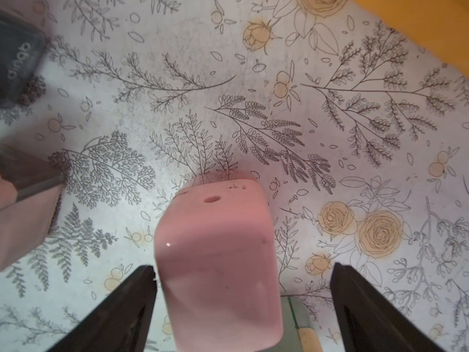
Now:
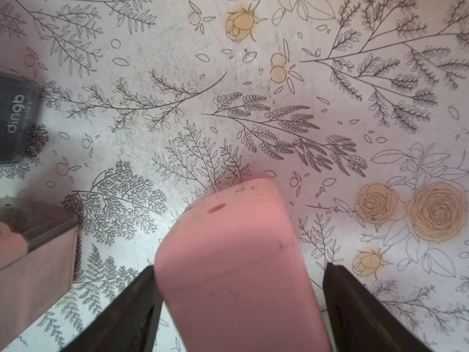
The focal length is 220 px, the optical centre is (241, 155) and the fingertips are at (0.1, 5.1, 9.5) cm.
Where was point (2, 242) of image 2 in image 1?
out of view
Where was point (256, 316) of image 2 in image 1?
[230, 294]
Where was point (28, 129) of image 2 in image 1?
[26, 78]
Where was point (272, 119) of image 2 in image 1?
[266, 127]
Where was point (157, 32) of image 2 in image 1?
[178, 20]
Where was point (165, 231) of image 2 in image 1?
[149, 206]
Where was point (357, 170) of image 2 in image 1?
[326, 188]
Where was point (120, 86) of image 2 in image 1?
[131, 60]
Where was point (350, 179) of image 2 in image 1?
[320, 193]
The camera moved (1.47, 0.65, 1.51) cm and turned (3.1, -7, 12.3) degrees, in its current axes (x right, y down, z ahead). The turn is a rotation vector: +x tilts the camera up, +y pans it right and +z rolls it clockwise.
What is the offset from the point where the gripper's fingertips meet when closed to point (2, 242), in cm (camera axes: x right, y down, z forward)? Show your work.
In image 1: out of view, so can't triangulate
Depth ≈ 11.1 cm
Right of the camera ≈ -12.1 cm
Down from the camera ≈ 4.1 cm
From the fingertips = (right, down, depth) − fingertips = (-12.1, 4.1, 11.1) − (0.1, 5.1, 9.5) = (-12.2, -1.0, 1.6) cm
Is that point where the fingertips would close? no
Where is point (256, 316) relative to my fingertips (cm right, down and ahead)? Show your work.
In image 1: (230, 294)
Lens distortion: small, but non-square pixels can throw off triangulation
Depth ≈ 7.8 cm
Right of the camera ≈ 0.5 cm
Down from the camera ≈ 5.4 cm
From the fingertips = (right, down, depth) − fingertips = (0.5, 5.4, 7.8) − (0.1, 5.1, 9.5) = (0.4, 0.3, -1.7) cm
Is that point where the fingertips would close? yes
